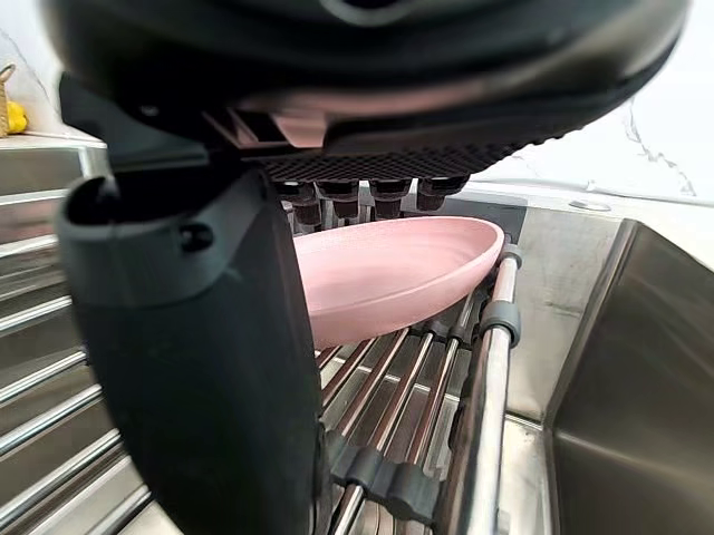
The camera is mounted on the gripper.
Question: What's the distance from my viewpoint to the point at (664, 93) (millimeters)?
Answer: 330

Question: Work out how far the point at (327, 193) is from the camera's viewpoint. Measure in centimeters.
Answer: 12.2

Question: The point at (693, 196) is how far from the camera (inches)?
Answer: 13.6

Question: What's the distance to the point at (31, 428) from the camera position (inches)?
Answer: 5.6

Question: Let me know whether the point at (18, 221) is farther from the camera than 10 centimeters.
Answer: Yes

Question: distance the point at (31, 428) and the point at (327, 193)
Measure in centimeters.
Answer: 15.9

